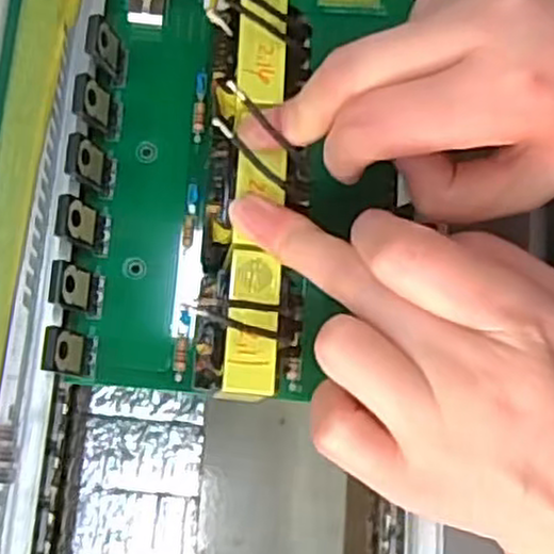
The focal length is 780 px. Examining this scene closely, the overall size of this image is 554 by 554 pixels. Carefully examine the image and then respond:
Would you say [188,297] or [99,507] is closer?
[188,297]

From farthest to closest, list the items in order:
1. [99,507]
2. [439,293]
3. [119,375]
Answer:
[99,507] → [119,375] → [439,293]

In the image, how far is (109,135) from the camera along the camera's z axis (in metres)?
0.298

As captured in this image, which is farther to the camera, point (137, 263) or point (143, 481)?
point (143, 481)

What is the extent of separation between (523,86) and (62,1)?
176 mm

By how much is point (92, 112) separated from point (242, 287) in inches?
3.66

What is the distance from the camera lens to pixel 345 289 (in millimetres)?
221

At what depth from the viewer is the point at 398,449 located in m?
0.217

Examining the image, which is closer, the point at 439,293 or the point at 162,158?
the point at 439,293

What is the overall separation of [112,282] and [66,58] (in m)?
0.086

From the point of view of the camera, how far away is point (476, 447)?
0.216 metres

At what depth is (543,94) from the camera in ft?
0.685

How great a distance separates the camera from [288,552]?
1.227 ft

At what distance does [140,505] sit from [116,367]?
0.111m

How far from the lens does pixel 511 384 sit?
0.211 m

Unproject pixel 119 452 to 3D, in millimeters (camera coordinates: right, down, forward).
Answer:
(-75, 83, 369)

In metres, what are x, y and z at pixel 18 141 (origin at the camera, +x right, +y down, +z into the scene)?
(-0.095, -0.050, 0.279)

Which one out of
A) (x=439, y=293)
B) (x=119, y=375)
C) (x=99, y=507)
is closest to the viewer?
(x=439, y=293)

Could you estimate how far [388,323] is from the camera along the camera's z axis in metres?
0.216

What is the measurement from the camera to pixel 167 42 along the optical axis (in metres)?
0.309

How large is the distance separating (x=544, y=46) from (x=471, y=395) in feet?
0.296

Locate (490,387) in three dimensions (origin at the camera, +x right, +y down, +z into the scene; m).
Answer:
(0.054, 0.028, 0.210)

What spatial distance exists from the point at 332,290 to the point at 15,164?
130 millimetres
